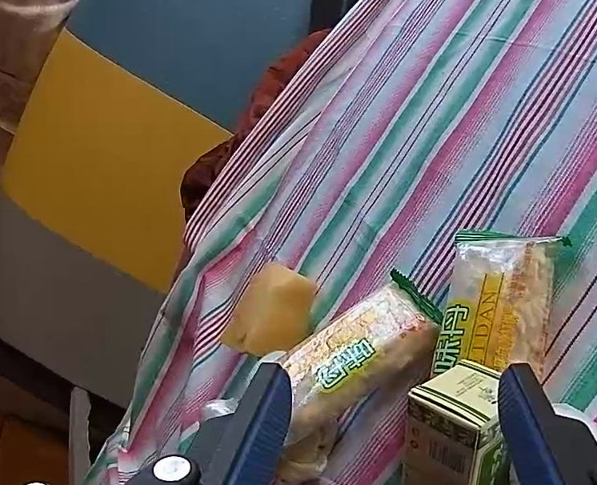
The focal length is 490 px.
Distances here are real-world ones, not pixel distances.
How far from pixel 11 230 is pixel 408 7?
0.986 meters

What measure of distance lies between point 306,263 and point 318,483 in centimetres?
16.5

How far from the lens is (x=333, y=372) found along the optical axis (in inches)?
9.29

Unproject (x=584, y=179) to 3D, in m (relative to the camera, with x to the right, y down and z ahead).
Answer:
(0.130, -0.030, 0.197)

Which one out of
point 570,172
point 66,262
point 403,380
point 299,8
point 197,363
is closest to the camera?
point 570,172

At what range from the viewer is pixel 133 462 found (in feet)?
1.711

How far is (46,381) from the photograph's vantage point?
1.208 meters

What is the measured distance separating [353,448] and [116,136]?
33.45 inches

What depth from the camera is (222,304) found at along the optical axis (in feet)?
1.510

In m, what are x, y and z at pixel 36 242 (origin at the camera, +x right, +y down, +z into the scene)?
(-0.602, 0.001, 1.008)

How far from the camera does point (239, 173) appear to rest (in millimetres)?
508

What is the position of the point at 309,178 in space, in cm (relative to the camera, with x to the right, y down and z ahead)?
(0.9, -5.5, 42.2)

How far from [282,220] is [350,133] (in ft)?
0.318

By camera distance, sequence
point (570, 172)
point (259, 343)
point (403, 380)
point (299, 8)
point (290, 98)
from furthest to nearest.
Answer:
point (299, 8)
point (290, 98)
point (259, 343)
point (403, 380)
point (570, 172)

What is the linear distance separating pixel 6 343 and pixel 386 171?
3.889 ft

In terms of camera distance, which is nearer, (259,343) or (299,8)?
(259,343)

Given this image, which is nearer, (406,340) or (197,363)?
(406,340)

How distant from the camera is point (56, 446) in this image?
1.453 metres

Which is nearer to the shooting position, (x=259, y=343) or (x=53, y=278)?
(x=259, y=343)

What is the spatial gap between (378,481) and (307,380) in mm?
66

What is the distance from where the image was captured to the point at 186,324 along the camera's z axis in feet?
1.570

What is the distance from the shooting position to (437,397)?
147 mm

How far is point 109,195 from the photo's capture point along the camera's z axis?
0.975m
